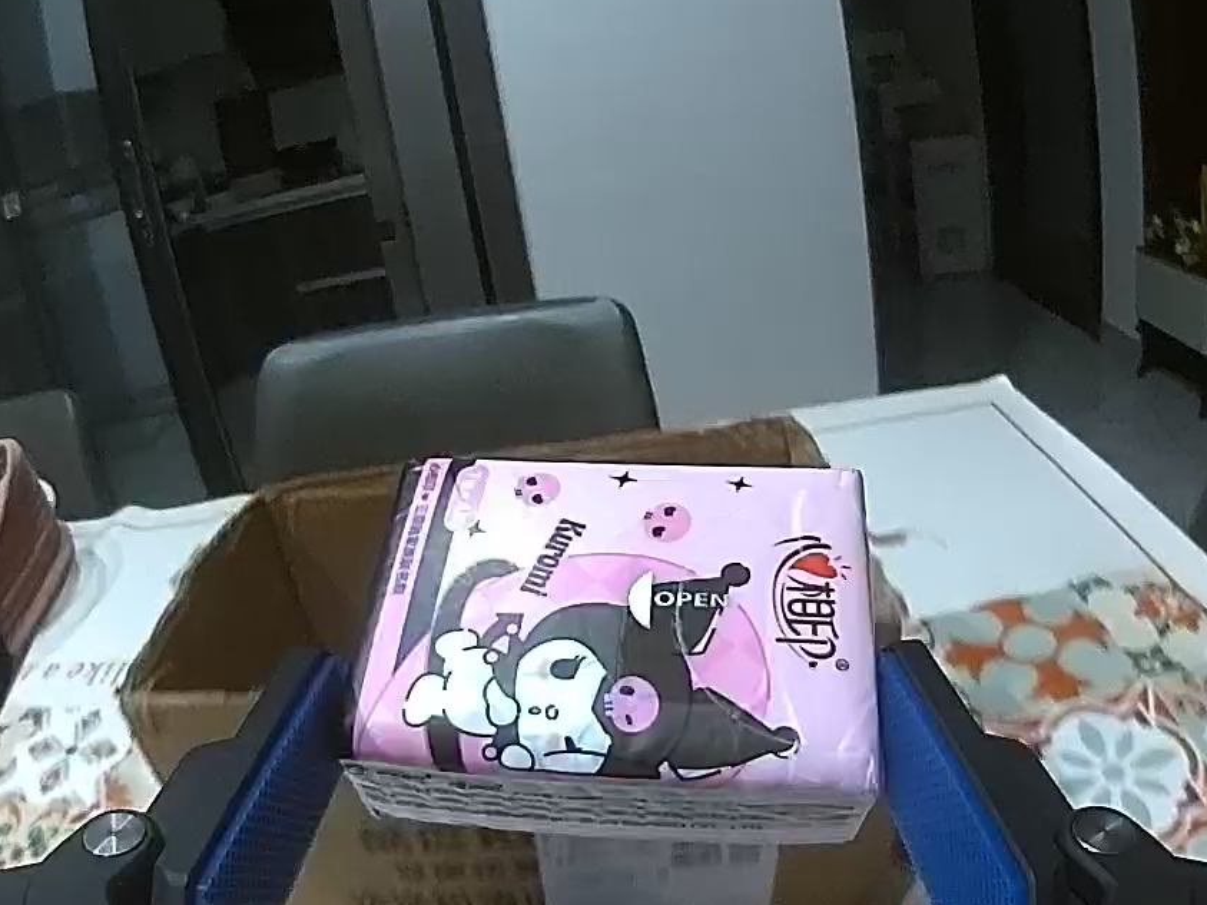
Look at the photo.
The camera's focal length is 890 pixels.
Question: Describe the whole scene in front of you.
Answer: A pink pack with a cartoon character on it is held between two blue-padded gripper jaws, above an open cardboard box on a table. The table has a white covering with a colourful floral pattern, and a dark chair stands behind it. In the background are a pale wall, a dark-framed glass door and a dim room beyond.

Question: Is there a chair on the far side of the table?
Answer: Yes, a dark chair is on the far side of the table.

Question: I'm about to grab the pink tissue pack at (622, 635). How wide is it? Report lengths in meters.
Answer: About 0.065 meters.

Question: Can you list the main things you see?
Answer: Tissue pack, cardboard box, table, chairs, gripper jaws

